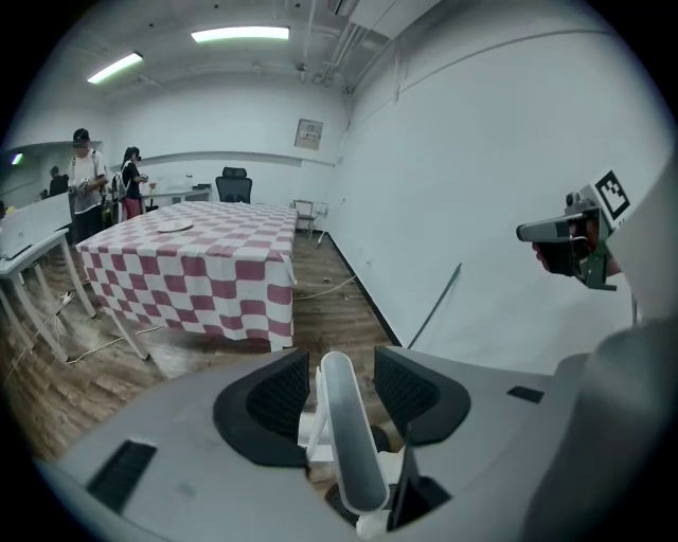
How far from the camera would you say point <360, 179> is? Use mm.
~1900 millimeters
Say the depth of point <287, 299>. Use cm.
~47.3 centimeters
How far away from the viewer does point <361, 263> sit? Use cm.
~176.7 centimeters
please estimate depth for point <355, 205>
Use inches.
~79.1 inches
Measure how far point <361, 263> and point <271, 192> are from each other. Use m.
~2.355 meters
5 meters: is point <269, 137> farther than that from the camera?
No
